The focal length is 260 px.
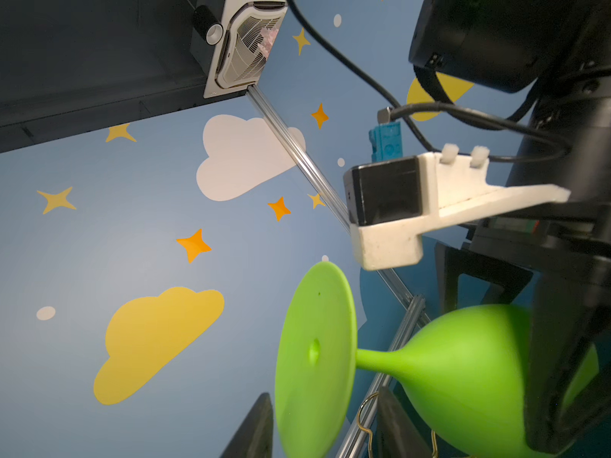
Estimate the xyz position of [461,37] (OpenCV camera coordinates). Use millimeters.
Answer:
(73, -82, 124)

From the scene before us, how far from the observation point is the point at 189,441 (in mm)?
441

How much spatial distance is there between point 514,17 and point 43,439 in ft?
2.102

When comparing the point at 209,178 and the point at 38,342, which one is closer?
the point at 38,342

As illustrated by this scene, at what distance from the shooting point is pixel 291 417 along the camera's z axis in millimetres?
104

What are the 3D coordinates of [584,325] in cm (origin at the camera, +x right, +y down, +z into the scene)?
(10.9, 3.5, 9.0)

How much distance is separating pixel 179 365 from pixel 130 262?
205 millimetres

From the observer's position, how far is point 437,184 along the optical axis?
95mm

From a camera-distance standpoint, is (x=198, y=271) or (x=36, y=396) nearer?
(x=36, y=396)

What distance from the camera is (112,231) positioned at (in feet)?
1.701

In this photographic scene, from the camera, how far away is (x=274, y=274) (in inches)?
25.78

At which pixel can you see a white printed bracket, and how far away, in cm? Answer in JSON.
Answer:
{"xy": [456, 206], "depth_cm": 9.6}

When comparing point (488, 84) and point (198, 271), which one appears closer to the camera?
point (488, 84)

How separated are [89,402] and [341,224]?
69.0 cm

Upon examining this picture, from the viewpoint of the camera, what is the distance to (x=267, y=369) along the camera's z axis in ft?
1.820

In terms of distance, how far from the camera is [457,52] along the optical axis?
0.129 m

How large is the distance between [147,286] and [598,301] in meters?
0.595

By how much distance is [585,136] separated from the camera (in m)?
0.105
